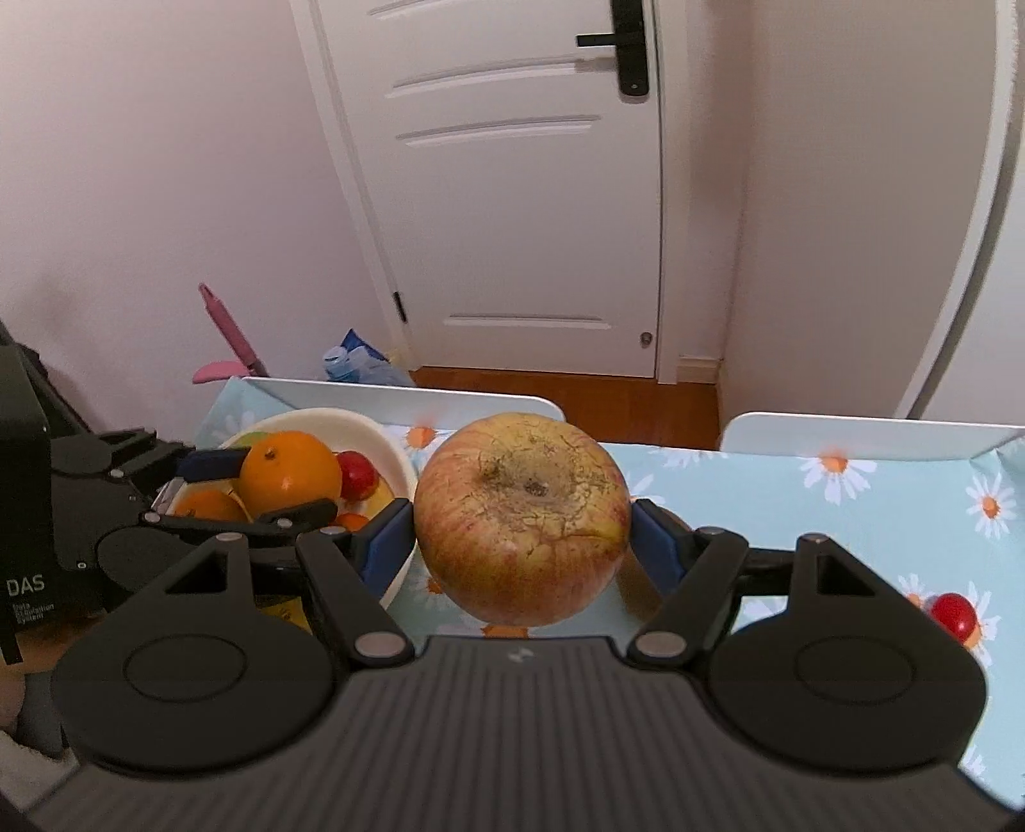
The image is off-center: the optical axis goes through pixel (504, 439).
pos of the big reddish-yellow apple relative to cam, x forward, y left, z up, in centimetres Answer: 11.6, -0.1, -2.8
